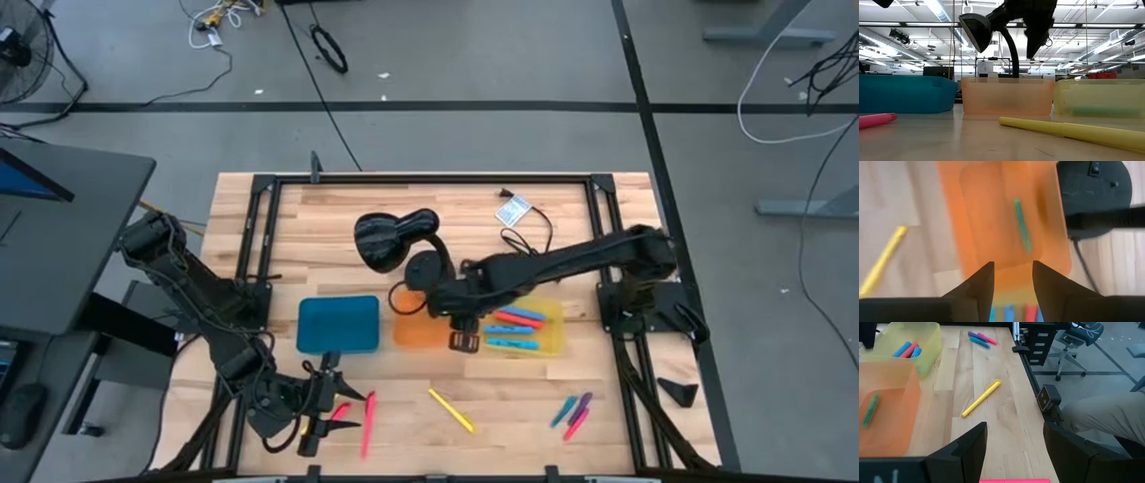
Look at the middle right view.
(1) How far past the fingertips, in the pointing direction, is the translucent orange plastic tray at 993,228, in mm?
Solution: about 126 mm
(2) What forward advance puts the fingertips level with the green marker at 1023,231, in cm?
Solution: about 12.2 cm
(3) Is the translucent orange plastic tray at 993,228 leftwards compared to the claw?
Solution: yes
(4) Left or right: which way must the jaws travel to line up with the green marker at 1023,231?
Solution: right
